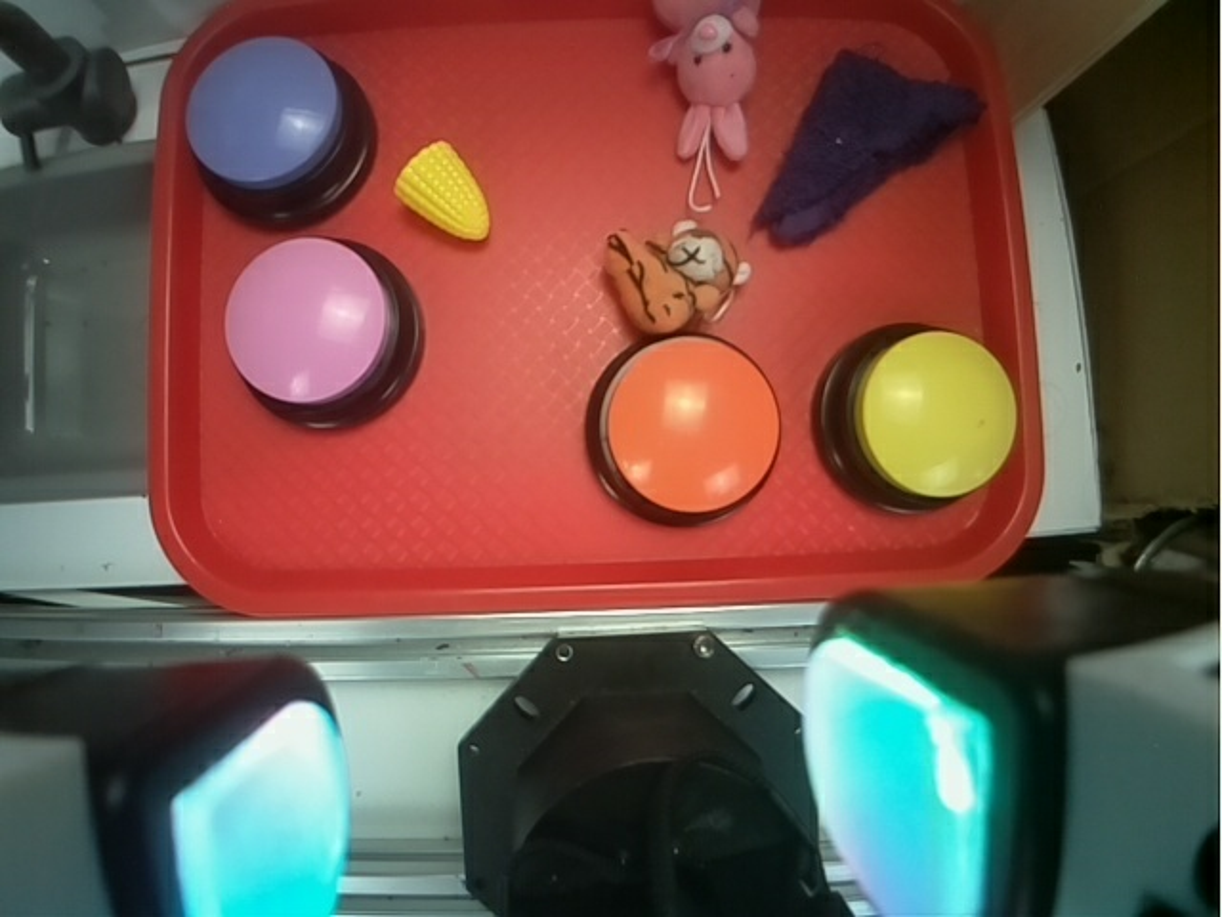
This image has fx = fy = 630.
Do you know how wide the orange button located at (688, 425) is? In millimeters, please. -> Roughly 71 millimeters.
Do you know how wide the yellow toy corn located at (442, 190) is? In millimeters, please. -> Roughly 29 millimeters.
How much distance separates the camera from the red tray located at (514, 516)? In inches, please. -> Roughly 11.2 inches.
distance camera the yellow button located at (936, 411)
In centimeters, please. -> Somewhere near 25.6 centimeters.
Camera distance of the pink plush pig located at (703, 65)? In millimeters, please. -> 273 millimeters or so.
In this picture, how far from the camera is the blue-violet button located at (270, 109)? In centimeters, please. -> I'd say 25.6 centimeters.
